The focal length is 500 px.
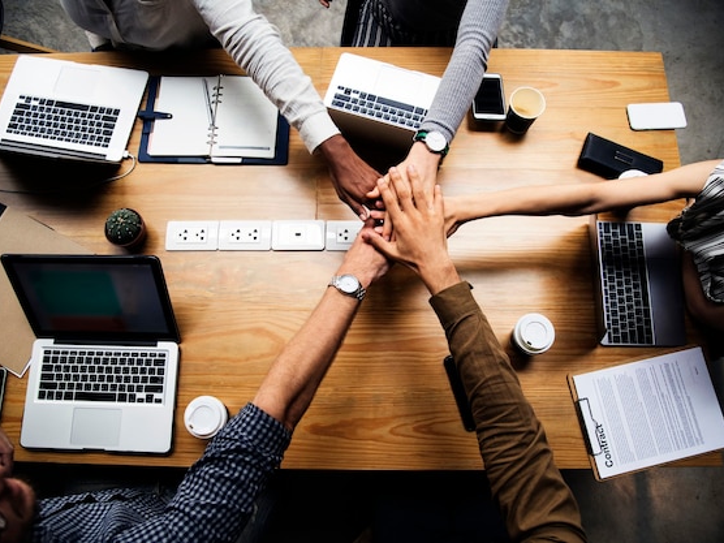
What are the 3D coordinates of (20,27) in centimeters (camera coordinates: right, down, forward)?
(-172, -123, 253)

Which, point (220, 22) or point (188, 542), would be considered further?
point (220, 22)

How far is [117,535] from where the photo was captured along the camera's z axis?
1006 mm

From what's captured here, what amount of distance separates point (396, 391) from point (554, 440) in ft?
1.30

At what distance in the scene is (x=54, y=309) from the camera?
117cm

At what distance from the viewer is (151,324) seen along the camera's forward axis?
3.94ft

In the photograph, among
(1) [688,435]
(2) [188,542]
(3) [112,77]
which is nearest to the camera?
(2) [188,542]

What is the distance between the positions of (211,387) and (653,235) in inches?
46.7

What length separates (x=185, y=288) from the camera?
1314 mm

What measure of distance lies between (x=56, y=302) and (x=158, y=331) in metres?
0.23

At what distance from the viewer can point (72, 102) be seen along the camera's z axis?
135 cm

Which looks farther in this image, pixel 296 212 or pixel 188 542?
pixel 296 212

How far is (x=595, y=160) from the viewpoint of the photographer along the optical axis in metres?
1.36

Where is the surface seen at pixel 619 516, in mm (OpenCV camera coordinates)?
(993, 945, 1932)

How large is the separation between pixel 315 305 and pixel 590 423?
73cm

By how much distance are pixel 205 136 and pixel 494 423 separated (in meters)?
1.05

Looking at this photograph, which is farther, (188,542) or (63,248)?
(63,248)

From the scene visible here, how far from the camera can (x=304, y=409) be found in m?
1.08

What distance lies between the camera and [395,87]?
131 cm

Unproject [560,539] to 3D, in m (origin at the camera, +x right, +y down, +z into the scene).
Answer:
(0.37, 0.50, 0.94)

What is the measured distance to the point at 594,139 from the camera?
1.38 meters

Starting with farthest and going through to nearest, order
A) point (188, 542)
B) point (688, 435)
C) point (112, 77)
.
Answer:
point (112, 77)
point (688, 435)
point (188, 542)

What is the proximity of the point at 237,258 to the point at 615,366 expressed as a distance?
100cm
